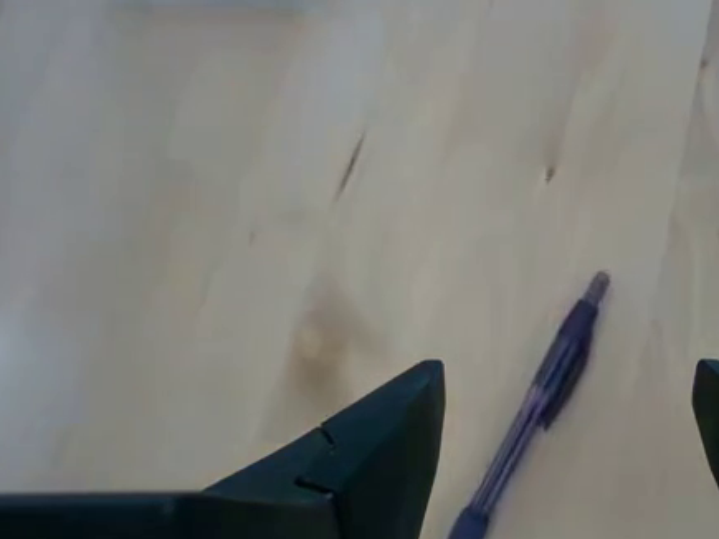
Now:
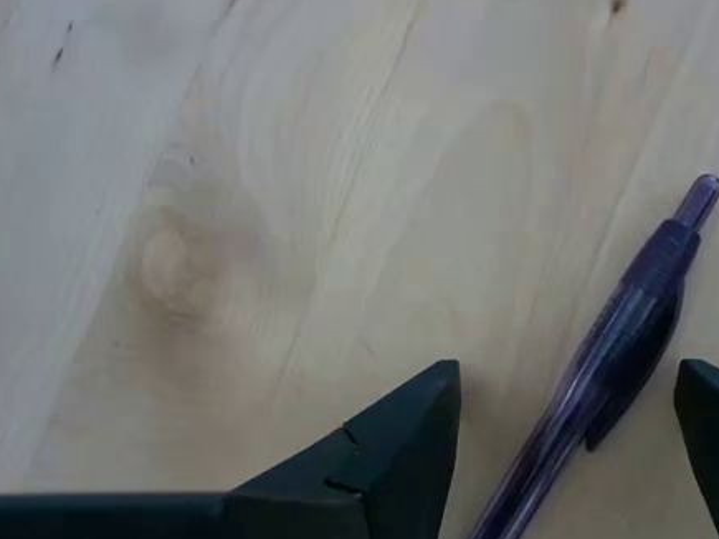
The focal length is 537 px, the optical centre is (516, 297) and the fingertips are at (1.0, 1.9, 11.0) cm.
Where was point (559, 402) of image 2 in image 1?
[526, 402]
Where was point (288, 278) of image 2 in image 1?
[377, 345]
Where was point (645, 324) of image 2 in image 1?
[570, 359]
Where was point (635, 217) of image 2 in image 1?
[563, 300]
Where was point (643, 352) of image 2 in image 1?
[570, 375]
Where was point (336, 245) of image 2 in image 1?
[403, 326]
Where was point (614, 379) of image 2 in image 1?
[555, 389]
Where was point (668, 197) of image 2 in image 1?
[580, 286]
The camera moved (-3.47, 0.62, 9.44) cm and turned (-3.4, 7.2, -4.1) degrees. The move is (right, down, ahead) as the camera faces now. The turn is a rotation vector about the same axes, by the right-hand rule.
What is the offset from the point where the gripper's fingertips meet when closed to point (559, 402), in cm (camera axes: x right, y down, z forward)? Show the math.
In image 1: (526, 402)
Lens distortion: small
With the camera's turn undone = (526, 402) rotated by (3.4, -7.2, 4.1) degrees = (452, 368)
Disparity in x = 452 − 559 = -107 px
Pixels from centre = 452 − 516 = -64 px
Depth = (focal length × move right − pixels from centre × move ahead) / disparity = (537 × (-3.47) − (-64) × 9.44) / (-107) = (-1863.39 − (-604.16)) / (-107) = -1259.23 / (-107) = 11.8 cm
Right of the camera = (x − centre x) × depth / focal length = (559 − 516) × 11.8 / 537 = 0.9 cm
Down from the camera = (y − centre y) × depth / focal length = (402 − 297) × 11.8 / 537 = 2.3 cm
Offset = (right, down, depth) − fingertips = (0.9, 2.3, 11.8) − (1.0, 1.9, 11.0) = (-0.1, 0.4, 0.8) cm
Would closing now pinch that exact spot? maybe
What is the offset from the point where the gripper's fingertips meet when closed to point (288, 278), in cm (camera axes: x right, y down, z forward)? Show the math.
In image 1: (377, 345)
Lens distortion: small
With the camera's turn undone = (377, 345) rotated by (3.4, -7.2, 4.1) degrees = (301, 301)
Disparity in y = 301 − 278 = 23 px
Pixels from centre = 301 − 297 = 4 px
Depth = (focal length × move down − pixels from centre × move ahead) / disparity = (537 × 0.62 − 4 × 9.44) / 23 = (332.94 − 37.76) / 23 = 295.18 / 23 = 12.8 cm
Right of the camera = (x − centre x) × depth / focal length = (288 − 516) × 12.8 / 537 = -5.4 cm
Down from the camera = (y − centre y) × depth / focal length = (278 − 297) × 12.8 / 537 = -0.5 cm
Offset = (right, down, depth) − fingertips = (-5.4, -0.5, 12.8) − (1.0, 1.9, 11.0) = (-6.4, -2.4, 1.8) cm
Would closing now pinch that exact spot? no
